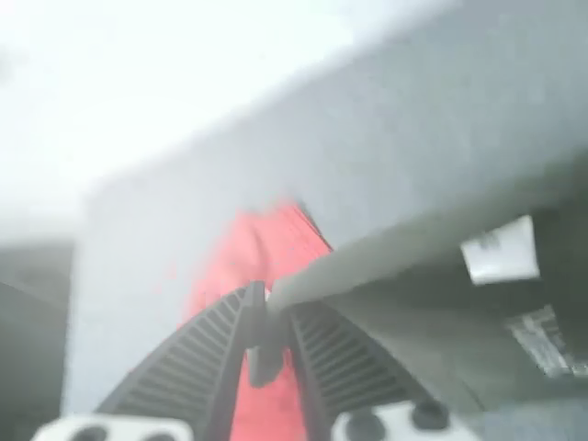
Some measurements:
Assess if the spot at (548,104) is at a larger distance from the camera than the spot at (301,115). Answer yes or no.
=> no
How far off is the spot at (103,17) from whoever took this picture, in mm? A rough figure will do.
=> roughly 432mm
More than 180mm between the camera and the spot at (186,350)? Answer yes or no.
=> no
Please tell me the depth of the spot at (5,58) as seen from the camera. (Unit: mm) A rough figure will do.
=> roughly 455mm
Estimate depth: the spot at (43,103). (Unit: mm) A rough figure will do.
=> roughly 515mm
